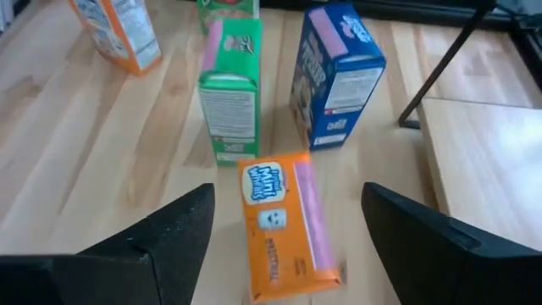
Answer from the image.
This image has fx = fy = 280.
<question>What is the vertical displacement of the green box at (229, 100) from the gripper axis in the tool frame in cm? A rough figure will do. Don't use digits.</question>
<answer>Up: two centimetres.</answer>
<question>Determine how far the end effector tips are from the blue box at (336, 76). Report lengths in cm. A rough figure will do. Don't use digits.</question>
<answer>Twelve centimetres.</answer>
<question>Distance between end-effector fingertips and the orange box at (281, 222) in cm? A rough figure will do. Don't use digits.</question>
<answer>Three centimetres.</answer>
